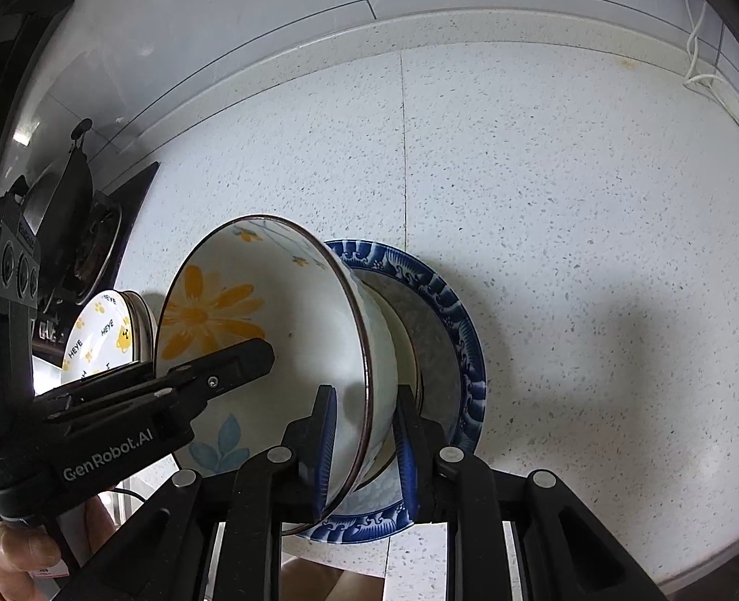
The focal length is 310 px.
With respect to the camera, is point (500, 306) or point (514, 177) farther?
point (514, 177)

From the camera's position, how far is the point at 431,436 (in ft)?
0.285

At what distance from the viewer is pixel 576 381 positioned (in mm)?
137

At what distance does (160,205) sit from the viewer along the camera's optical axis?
34.3cm

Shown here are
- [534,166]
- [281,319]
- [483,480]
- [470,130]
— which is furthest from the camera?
[470,130]

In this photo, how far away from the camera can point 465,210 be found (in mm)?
191

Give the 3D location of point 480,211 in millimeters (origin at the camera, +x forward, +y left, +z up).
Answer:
(188, -72, 57)

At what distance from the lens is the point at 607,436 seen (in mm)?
121

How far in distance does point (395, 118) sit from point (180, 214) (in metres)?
0.262

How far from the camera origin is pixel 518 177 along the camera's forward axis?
18.7cm

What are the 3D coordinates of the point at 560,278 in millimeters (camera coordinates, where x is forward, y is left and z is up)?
(158, -112, 14)

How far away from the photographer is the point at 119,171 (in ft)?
1.576

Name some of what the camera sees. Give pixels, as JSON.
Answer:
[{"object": "cream bowl", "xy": [405, 349]}]

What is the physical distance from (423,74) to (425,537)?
15.03 inches

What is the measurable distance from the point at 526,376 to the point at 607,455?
0.229 feet

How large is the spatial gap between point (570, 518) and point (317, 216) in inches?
9.13

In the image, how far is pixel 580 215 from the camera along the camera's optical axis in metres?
0.165

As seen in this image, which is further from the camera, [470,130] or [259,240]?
[470,130]
